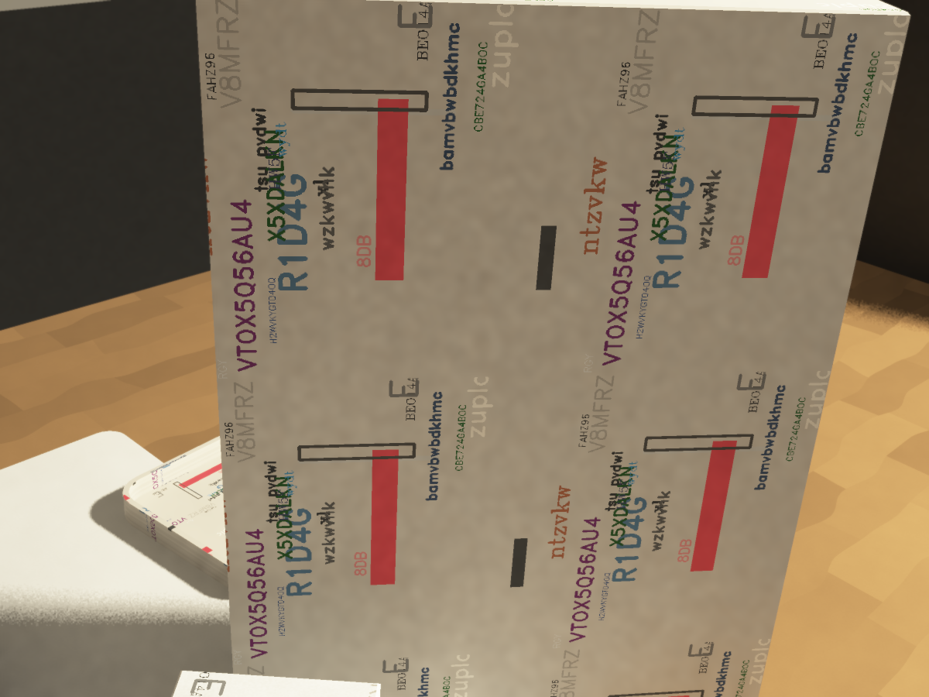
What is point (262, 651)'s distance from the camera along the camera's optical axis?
40.2 centimetres

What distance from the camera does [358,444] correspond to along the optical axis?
14.47 inches

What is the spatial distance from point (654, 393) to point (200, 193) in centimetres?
264.7

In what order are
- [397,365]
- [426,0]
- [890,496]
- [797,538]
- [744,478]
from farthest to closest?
[890,496]
[797,538]
[744,478]
[397,365]
[426,0]

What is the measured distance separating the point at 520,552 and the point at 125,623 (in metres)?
0.187

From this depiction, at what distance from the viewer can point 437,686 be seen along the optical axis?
16.53 inches

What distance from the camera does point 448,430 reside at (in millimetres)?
370

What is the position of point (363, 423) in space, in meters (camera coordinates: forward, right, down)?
(0.364, -0.032, 0.024)

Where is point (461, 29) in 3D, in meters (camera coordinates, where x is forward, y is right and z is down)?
(0.311, -0.001, -0.088)

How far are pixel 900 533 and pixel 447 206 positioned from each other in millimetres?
351

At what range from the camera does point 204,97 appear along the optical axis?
31.0 centimetres

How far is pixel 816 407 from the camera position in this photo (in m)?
0.384

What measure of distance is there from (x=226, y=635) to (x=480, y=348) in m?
0.198

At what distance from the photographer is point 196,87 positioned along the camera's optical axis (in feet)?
12.486

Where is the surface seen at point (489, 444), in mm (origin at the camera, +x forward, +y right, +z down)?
(374, 8, 32)

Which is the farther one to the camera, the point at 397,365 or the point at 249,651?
the point at 249,651

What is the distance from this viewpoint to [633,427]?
0.379 metres

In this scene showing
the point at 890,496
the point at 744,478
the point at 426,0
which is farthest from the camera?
the point at 890,496

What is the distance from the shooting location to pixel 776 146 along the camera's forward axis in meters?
0.339

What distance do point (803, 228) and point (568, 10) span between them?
103 millimetres

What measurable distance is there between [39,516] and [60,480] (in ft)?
0.102

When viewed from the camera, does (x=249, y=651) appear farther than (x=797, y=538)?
No
